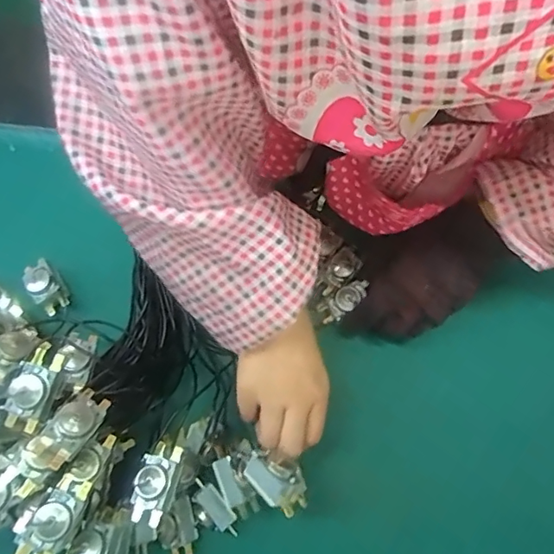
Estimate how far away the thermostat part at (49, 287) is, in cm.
49.8
